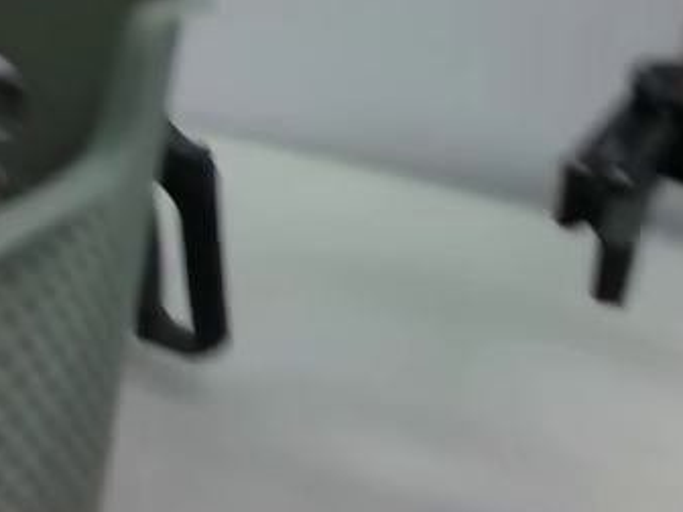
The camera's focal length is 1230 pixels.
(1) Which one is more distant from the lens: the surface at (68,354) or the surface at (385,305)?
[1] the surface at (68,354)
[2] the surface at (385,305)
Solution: [2] the surface at (385,305)
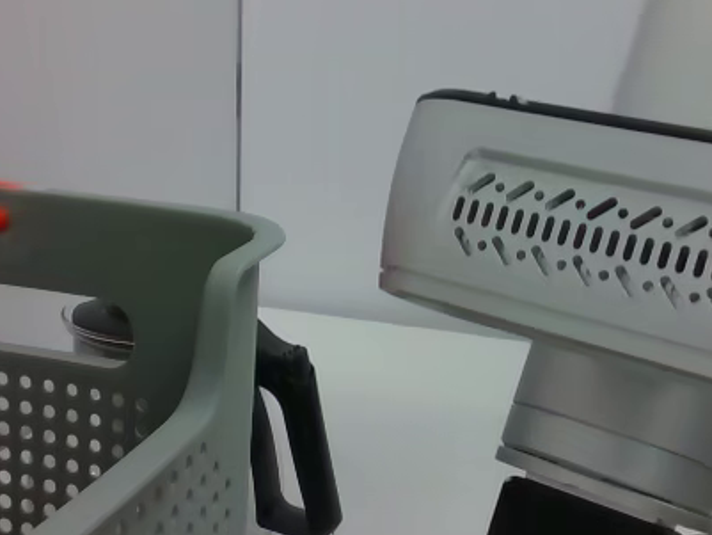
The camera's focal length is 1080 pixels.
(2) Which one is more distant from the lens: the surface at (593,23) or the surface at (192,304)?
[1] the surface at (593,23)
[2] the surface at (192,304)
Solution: [1] the surface at (593,23)
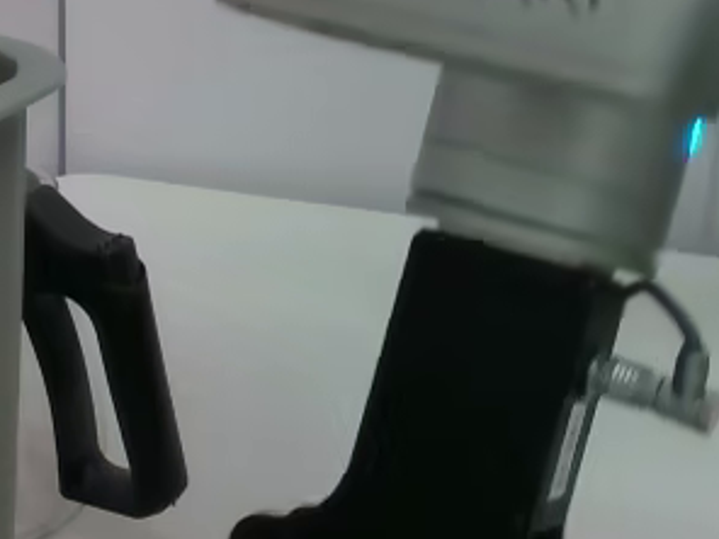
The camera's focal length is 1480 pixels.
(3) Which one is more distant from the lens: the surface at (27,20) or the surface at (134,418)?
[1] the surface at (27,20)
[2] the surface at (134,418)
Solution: [1] the surface at (27,20)
